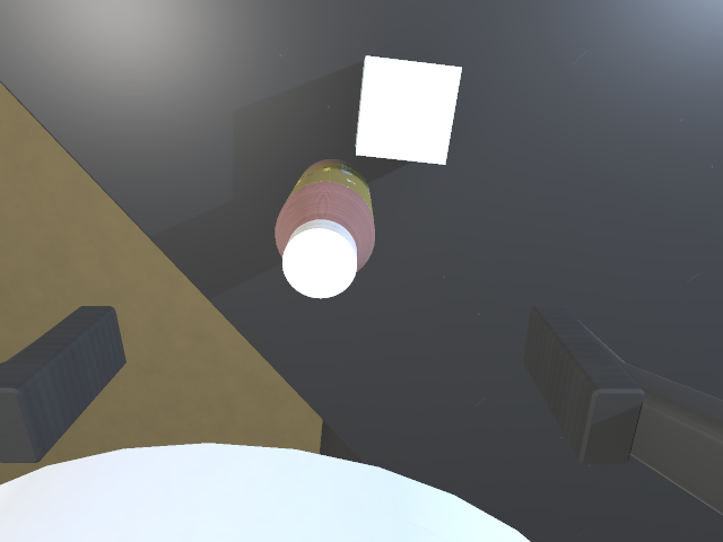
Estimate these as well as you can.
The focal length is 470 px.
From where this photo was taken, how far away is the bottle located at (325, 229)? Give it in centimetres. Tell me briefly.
18.4 cm, roughly.
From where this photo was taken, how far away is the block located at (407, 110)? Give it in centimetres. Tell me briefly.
24.1 cm, roughly.
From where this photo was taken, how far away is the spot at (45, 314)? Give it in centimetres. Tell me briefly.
123.2 cm, roughly.
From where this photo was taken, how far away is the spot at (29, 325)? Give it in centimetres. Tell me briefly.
124.3 cm, roughly.
